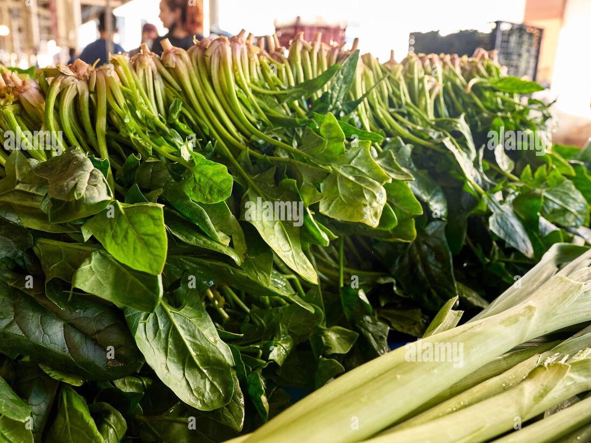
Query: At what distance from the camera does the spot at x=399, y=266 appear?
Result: 189.8cm.
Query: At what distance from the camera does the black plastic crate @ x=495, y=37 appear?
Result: 286.9cm.
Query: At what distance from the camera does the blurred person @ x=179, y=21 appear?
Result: 350.9cm.
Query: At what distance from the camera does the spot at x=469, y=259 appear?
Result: 207.9cm.
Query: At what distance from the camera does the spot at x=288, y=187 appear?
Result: 159.5cm.
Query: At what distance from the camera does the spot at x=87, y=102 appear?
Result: 159.5cm.
